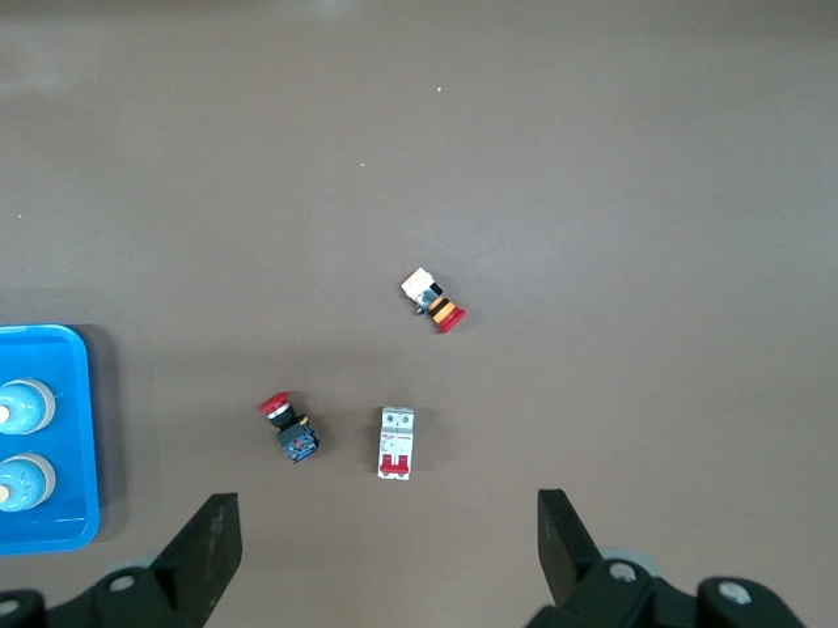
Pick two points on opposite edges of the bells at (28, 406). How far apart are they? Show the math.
Real size ≈ 5.8 cm
Edges: (28, 381), (28, 433)
Size in the image = 433 − 381 = 52 px
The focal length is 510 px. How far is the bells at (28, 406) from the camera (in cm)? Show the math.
Distance from the camera = focal length × real size ÷ size in the image = 510 × 5.8 ÷ 52 = 56.9 cm
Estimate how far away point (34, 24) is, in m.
0.57
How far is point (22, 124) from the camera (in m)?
0.58
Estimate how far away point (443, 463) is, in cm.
61.8
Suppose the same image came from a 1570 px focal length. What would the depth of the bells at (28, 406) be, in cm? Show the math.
Distance from the camera = focal length × real size ÷ size in the image = 1570 × 5.8 ÷ 52 = 175.1 cm
